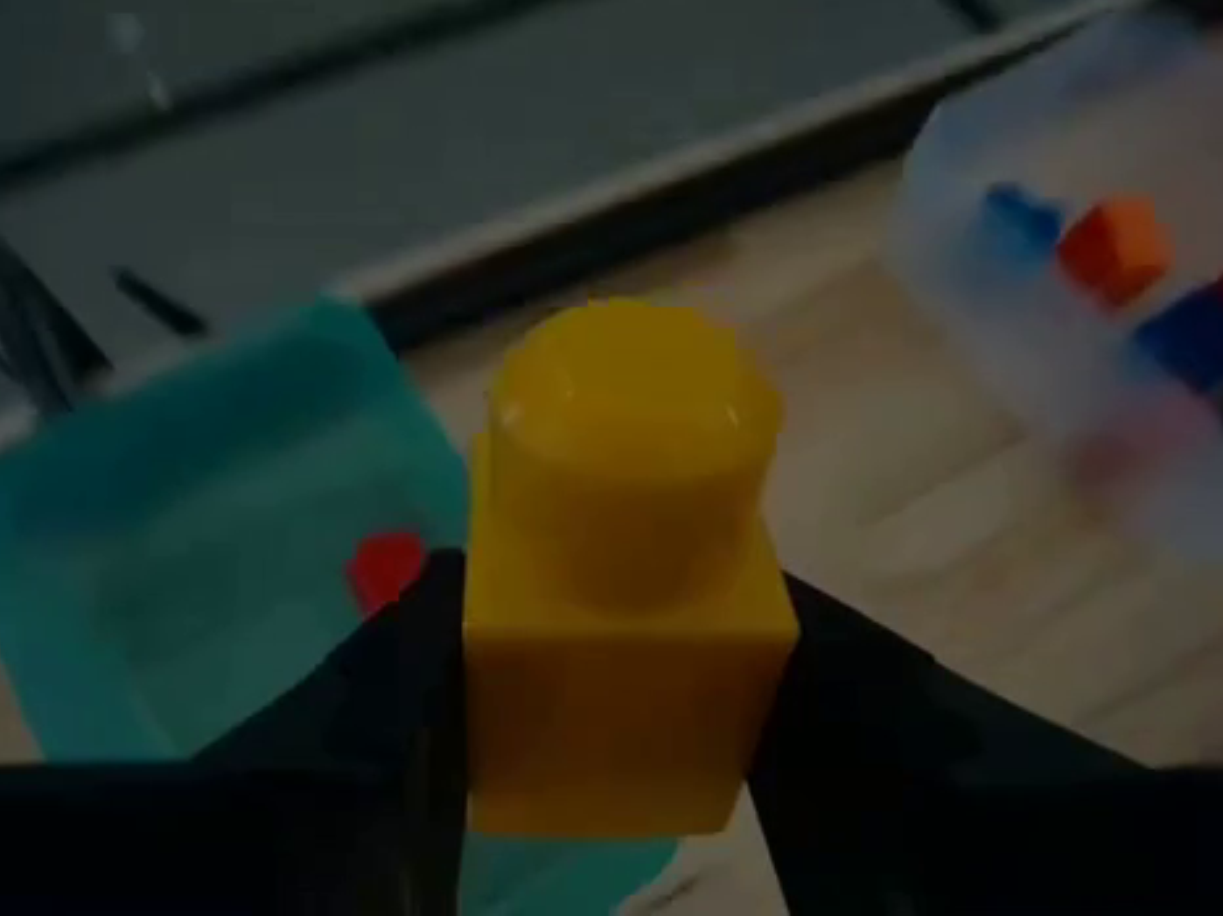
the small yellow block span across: 30 millimetres.
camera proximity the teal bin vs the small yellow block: The small yellow block.
